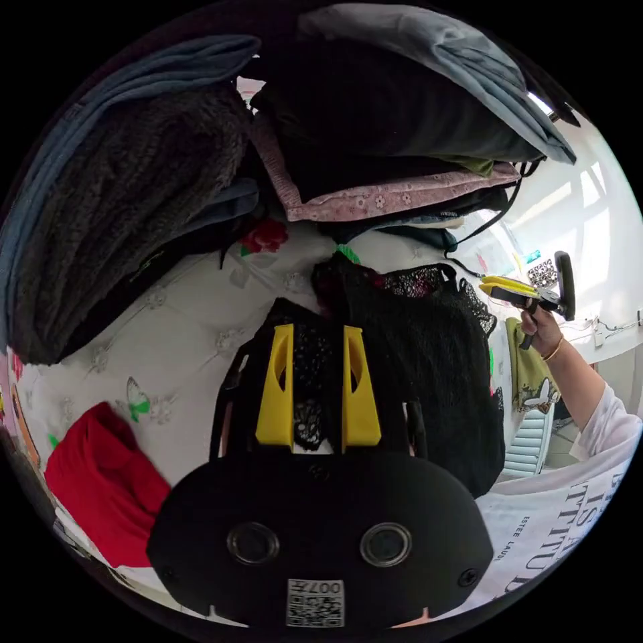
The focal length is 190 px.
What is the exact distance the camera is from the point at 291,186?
0.539 ft

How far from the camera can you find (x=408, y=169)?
0.148 metres

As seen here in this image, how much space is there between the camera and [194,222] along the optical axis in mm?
180

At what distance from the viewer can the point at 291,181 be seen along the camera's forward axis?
0.530 ft

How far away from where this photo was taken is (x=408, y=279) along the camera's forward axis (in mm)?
363

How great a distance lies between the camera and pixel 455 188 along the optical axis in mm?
175
